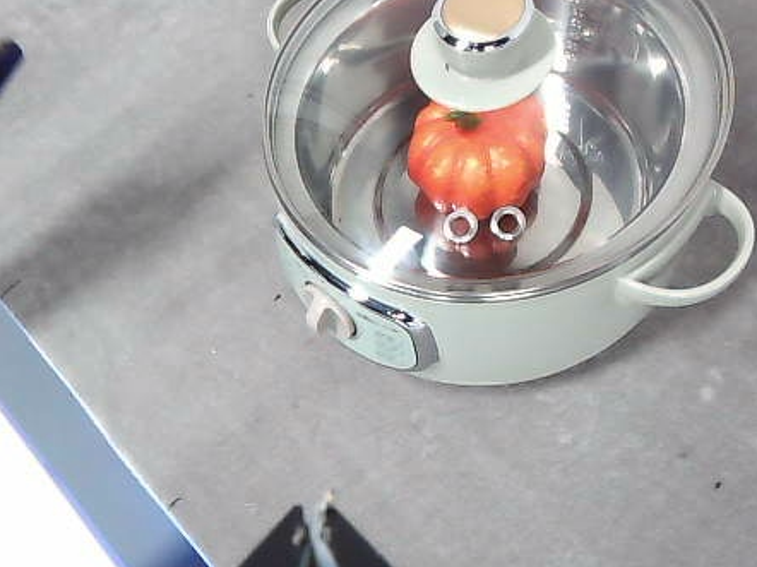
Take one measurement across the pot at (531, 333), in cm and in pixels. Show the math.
Physical span ≈ 22.0 cm
Edge pixels: (271, 176), (709, 176)
Span in the image = 709 - 271 = 438 px
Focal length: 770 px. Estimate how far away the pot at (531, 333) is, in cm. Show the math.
Distance = focal length × physical span / span in the image = 770 × 22.0 / 438 = 38.7 cm
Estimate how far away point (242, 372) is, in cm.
53.1
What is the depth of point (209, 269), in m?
0.565
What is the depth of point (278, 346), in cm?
53.3
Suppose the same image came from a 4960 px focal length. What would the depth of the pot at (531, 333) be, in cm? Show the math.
Distance = focal length × physical span / span in the image = 4960 × 22.0 / 438 = 249.1 cm
